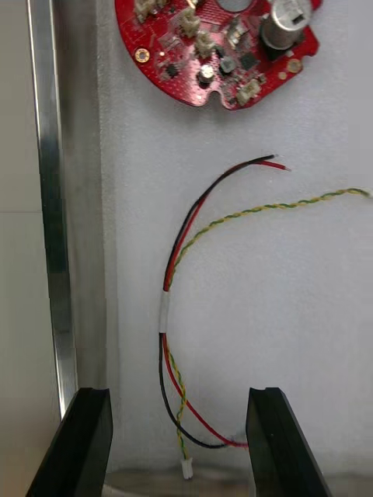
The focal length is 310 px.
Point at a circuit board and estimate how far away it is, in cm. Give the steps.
Location: (189, 52)
Endpoints: (130, 55), (314, 55)
Apparent span = 314 − 130 = 184 px
Real span ≈ 8.3 cm
Distance from the camera = focal length × real span ÷ apparent span = 310 × 8.3 ÷ 184 = 14.0 cm
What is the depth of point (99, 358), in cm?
17.4
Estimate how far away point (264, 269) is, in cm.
16.2
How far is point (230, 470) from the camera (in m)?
0.176
